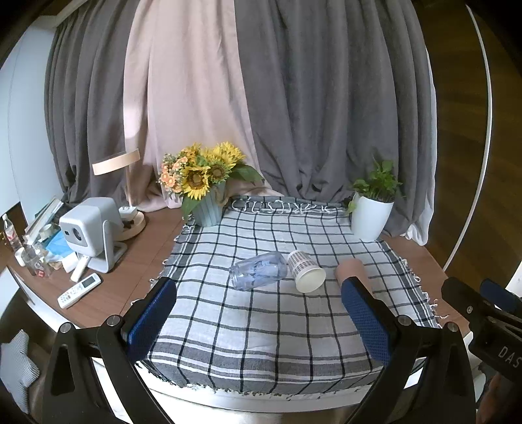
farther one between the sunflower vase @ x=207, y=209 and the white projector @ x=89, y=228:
The sunflower vase.
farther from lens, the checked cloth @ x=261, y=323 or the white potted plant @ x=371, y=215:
The white potted plant.
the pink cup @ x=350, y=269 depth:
40.3 cm.
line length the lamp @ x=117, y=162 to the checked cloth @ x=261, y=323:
56.9 cm.
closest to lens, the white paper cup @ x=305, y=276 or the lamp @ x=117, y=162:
The white paper cup.
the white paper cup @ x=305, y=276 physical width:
6.1 cm.
